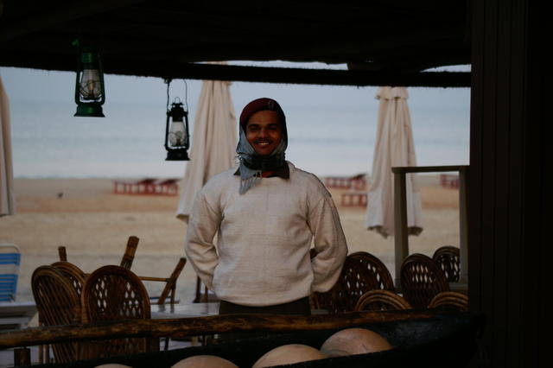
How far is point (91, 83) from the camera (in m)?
9.043
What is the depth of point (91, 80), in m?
9.043
